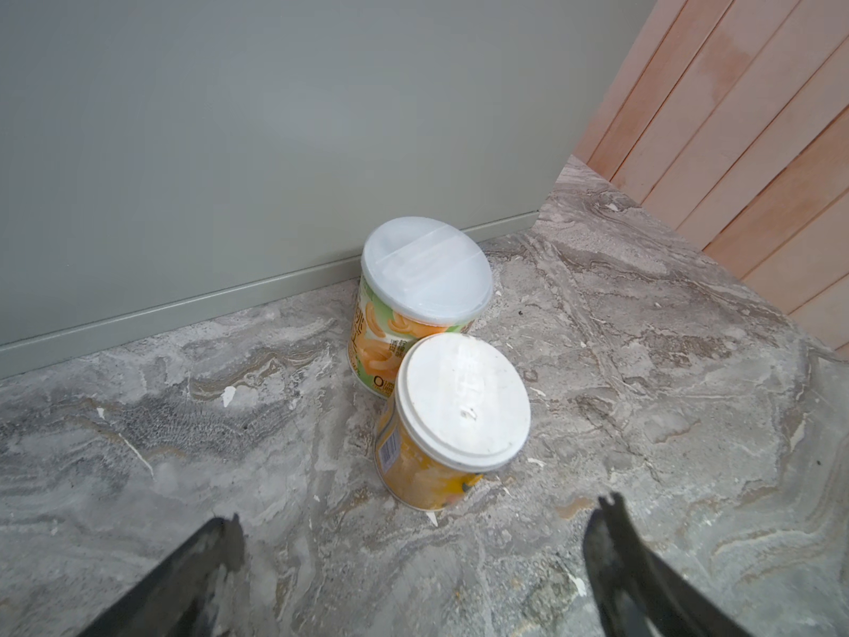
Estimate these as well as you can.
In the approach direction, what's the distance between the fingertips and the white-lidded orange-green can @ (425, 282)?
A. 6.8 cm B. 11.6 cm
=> B
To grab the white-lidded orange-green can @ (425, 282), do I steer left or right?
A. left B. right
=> B
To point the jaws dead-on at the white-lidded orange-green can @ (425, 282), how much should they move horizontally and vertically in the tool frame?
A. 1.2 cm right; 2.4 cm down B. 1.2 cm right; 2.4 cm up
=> B
